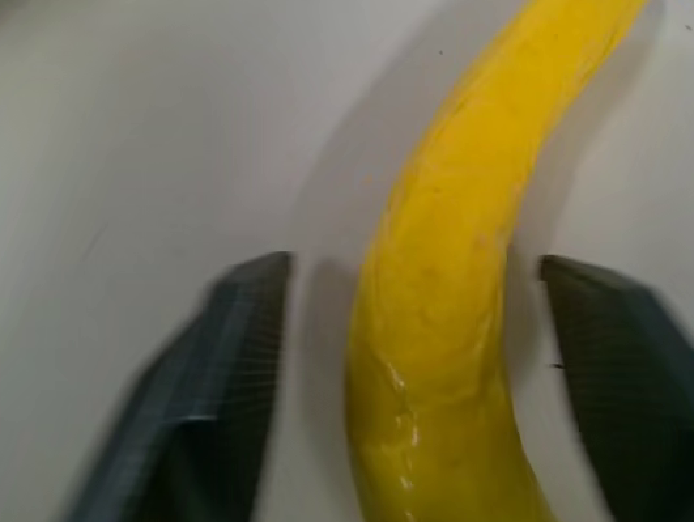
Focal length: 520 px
point x=361, y=106 distance to camera:
5.0 inches
point x=611, y=102-point x=554, y=81 closer to camera:
point x=554, y=81
closer: point x=468, y=155 or point x=296, y=220:
point x=468, y=155
point x=608, y=271 depth estimate:
3.2 inches
straight-line distance point x=296, y=220 to point x=468, y=155:
1.7 inches
